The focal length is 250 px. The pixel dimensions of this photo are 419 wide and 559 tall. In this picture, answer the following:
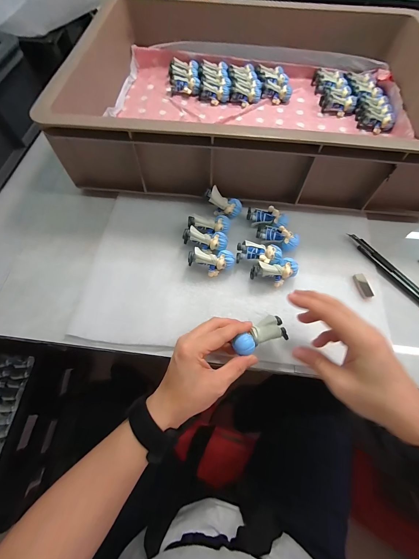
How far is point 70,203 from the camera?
408mm

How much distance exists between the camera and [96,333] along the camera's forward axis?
1.051 ft

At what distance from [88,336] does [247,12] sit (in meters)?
0.777

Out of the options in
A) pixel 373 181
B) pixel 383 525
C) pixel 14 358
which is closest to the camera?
pixel 373 181

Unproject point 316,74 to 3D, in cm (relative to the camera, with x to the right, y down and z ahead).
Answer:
(23.0, -44.2, 51.6)

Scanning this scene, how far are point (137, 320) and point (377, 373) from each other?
25.9 centimetres

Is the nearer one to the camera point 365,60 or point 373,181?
point 373,181

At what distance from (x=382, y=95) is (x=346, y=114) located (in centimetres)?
7.7

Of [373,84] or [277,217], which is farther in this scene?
[373,84]

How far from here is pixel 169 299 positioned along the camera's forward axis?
0.336 metres

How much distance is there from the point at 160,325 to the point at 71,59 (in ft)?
1.329

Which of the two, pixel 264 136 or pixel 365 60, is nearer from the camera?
pixel 264 136

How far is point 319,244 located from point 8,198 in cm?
51.2

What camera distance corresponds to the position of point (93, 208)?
0.400 metres

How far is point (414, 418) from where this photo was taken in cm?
19.8

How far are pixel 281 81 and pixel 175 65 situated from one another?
0.750 ft

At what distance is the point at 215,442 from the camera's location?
52.4 cm

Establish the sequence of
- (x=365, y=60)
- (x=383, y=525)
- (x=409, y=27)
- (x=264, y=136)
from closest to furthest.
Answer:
(x=264, y=136), (x=409, y=27), (x=365, y=60), (x=383, y=525)

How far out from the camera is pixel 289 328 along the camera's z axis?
1.056ft

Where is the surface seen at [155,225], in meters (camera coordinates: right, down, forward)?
(-0.087, -0.088, 0.393)

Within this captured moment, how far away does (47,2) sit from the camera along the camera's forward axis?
0.392m

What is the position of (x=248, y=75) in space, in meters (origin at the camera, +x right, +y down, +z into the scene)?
(0.081, -0.430, 0.506)

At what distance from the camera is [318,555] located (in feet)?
1.594
